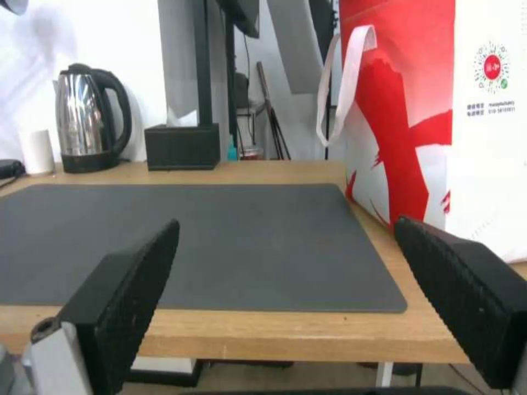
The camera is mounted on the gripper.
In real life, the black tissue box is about 217 mm long.
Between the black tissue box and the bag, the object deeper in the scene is the black tissue box.
